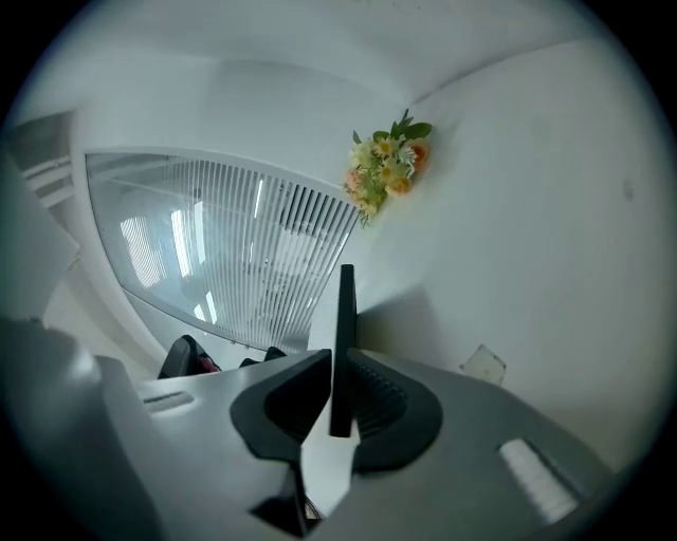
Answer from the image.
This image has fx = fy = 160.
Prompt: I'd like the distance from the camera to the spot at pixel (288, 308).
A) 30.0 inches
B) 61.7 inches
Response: A

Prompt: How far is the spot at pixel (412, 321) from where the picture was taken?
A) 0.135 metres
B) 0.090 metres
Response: A

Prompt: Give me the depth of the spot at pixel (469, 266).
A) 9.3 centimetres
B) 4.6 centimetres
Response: A

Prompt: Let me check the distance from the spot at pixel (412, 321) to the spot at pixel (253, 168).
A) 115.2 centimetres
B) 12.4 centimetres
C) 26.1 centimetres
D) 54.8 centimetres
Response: D

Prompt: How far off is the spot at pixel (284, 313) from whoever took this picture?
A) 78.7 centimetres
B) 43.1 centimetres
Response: A

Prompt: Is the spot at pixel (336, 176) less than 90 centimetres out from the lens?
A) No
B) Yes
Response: B

